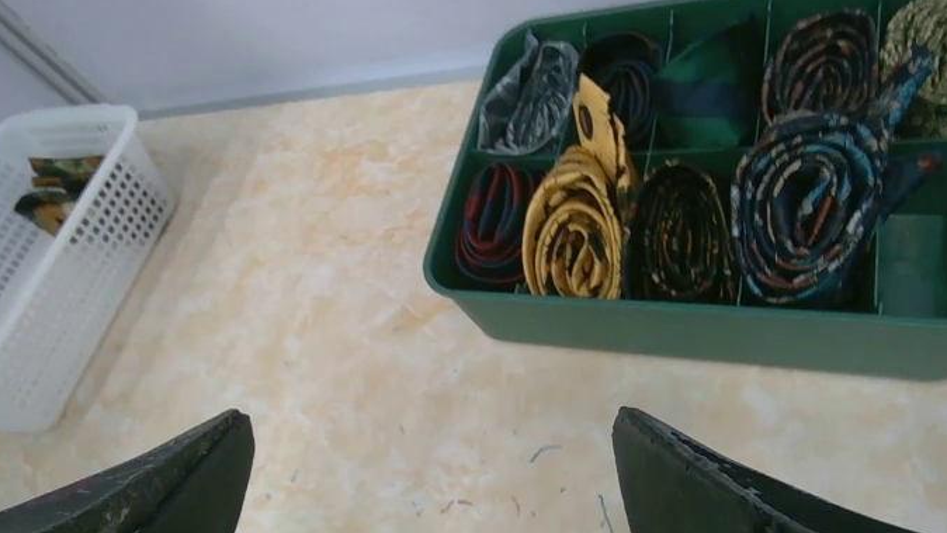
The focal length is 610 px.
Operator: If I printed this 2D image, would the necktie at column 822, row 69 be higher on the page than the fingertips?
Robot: yes
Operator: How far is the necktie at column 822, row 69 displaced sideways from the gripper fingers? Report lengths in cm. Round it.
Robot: 23 centimeters to the right
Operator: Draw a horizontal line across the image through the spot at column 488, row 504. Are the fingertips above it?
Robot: yes
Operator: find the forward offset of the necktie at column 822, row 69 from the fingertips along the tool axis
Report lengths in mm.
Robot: 269 millimeters
